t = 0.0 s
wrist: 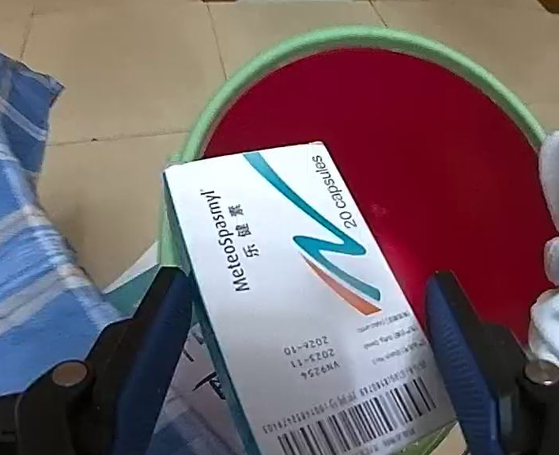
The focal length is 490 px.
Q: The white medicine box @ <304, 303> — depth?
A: Approx. 114 millimetres
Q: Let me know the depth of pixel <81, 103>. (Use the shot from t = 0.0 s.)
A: Approx. 980 millimetres
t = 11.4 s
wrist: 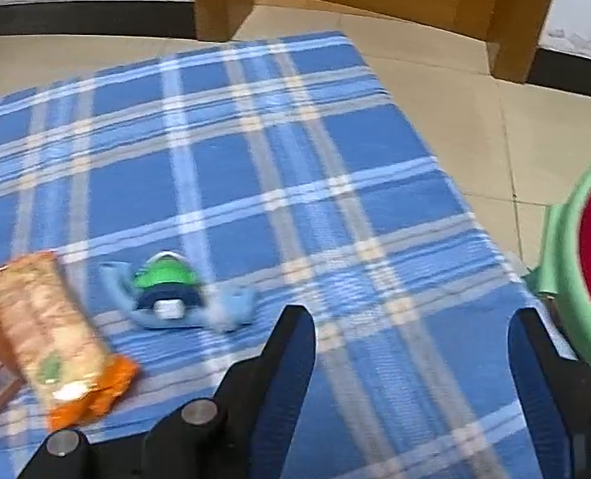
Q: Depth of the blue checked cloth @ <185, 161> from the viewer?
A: Approx. 288 millimetres
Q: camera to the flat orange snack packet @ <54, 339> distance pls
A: Approx. 195 millimetres
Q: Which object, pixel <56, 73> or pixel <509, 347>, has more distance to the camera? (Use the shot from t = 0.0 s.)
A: Pixel <56, 73>
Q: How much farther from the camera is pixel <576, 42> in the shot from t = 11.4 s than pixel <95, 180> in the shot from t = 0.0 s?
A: 225 millimetres
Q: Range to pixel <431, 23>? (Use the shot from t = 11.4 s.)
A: Approx. 1420 millimetres
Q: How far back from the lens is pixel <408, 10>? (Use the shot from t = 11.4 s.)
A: Approx. 1416 millimetres
